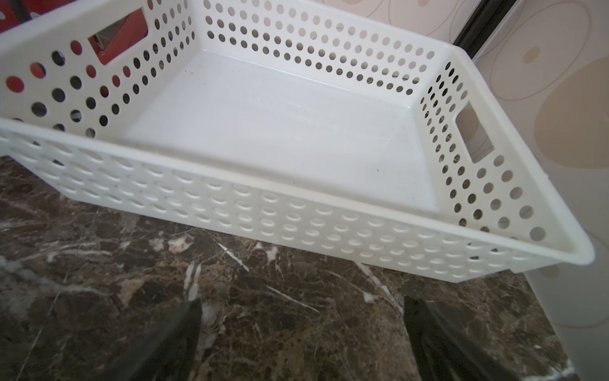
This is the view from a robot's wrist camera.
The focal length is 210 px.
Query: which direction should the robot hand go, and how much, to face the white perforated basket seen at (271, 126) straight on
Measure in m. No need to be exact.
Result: Lining up the fingers on the white perforated basket means moving them 0.04 meters left and 0.04 meters up.
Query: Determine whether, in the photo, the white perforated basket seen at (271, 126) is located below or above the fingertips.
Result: In the photo, the white perforated basket seen at (271, 126) is above the fingertips.
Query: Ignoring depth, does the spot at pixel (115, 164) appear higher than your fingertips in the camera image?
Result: Yes.
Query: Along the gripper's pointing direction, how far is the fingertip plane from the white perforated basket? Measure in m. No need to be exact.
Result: Along the gripper's pointing direction, the white perforated basket lies ahead of the fingertips by 0.18 meters.
